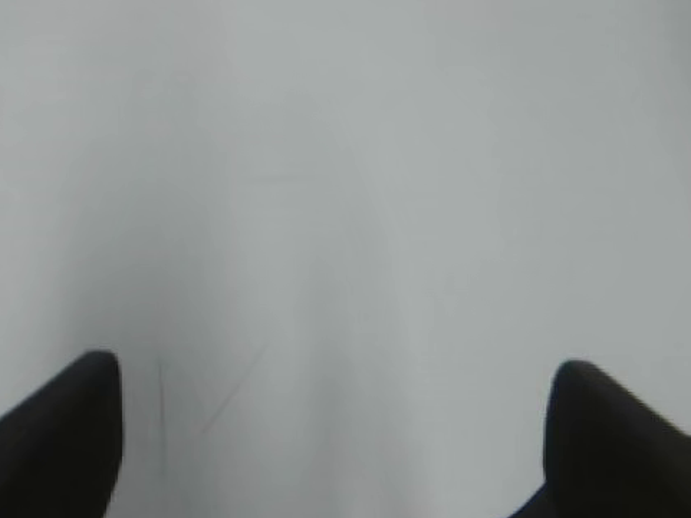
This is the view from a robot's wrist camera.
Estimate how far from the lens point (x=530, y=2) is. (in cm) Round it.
It's roughly 39 cm from the lens.

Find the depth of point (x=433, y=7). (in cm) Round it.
About 39 cm from the camera.

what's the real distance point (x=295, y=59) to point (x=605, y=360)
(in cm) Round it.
That's roughly 21 cm.

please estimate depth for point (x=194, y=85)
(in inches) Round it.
Roughly 14 in from the viewpoint.

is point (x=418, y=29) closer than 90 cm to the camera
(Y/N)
Y

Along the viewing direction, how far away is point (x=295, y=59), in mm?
About 373 mm from the camera.

